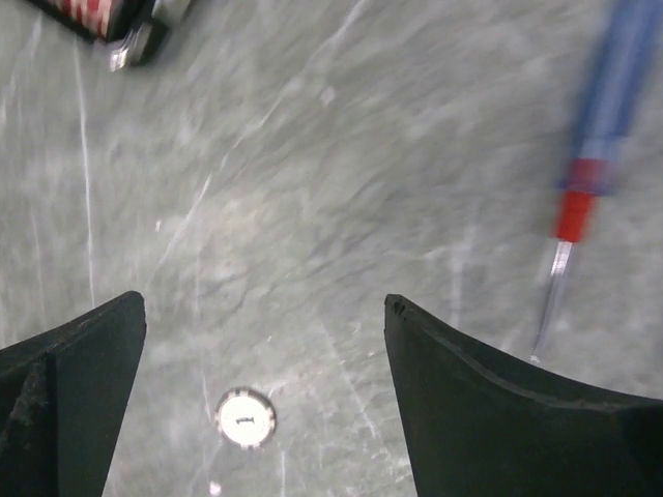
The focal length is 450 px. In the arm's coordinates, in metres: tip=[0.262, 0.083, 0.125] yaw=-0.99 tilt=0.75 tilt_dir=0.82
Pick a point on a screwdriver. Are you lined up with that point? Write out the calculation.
Screwdriver: at (624, 56)
Spot straight below the gripper: (316, 249)
Offset right in the picture ≈ 0.147 m
Offset up in the picture ≈ 0.098 m
Picture right, in the arm's axes = (cos(yaw), sin(yaw)) = (cos(-0.99), sin(-0.99)) = (0.549, -0.836)
Picture up, in the arm's axes = (-sin(yaw), cos(yaw)) = (0.836, 0.549)
Move = offset right * picture right + offset up * picture up = 0.147 * (0.549, -0.836) + 0.098 * (0.836, 0.549) = (0.163, -0.069) m
Goal = tip + move = (0.262, 0.083) + (0.163, -0.069) = (0.425, 0.014) m
Length of the move = sqrt(0.163^2 + (-0.069)^2) = 0.177 m
Lined up (within 0.02 m)? 0.177 >= 0.02, so no
